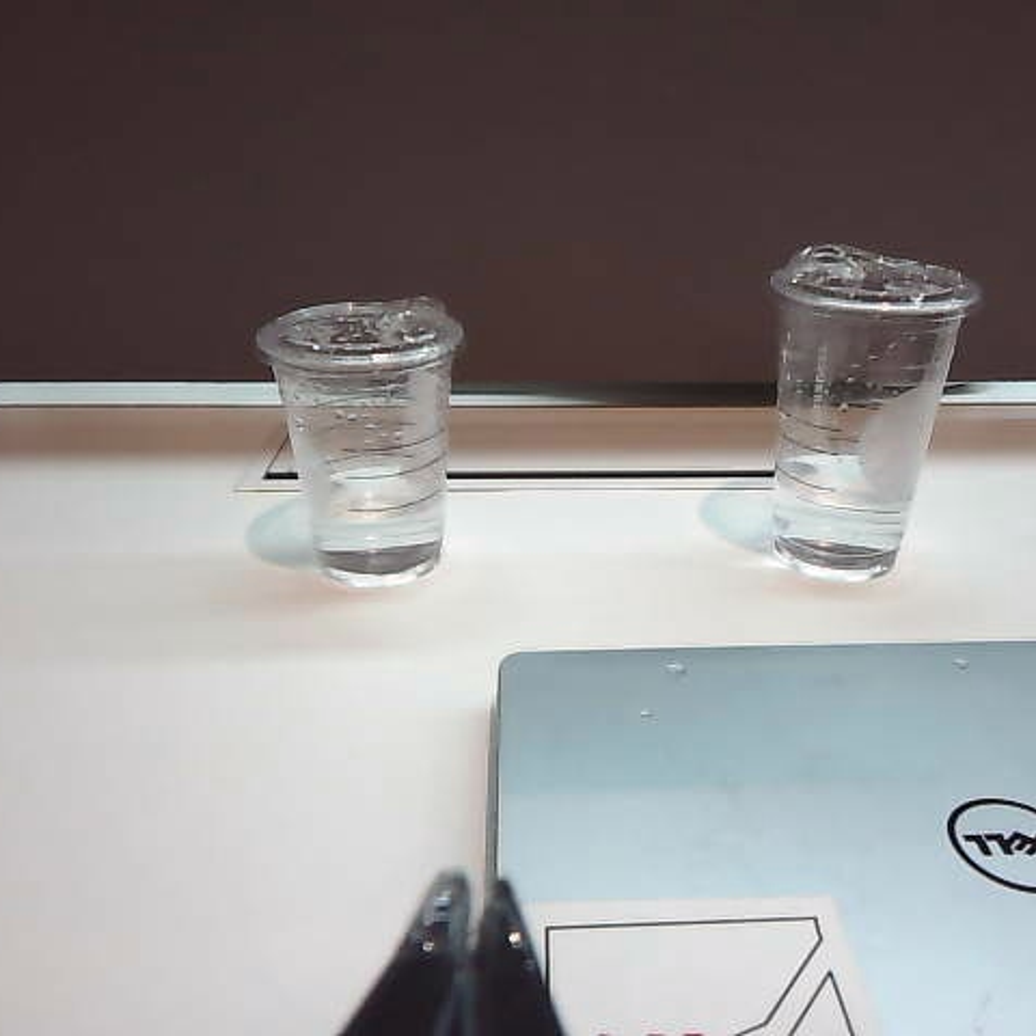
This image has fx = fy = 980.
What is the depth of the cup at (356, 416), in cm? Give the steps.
Actual span ~ 14.0 cm
Opposite edges: (351, 585), (360, 303)
Span in the image = sqrt((360 - 351)**2 + (585 - 303)**2) = 282 px
Distance from the camera = focal length * actual span / span in the image = 980 * 14.0 / 282 = 48.7 cm
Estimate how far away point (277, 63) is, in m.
0.612
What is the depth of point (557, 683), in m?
0.381
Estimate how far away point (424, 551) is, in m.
0.497
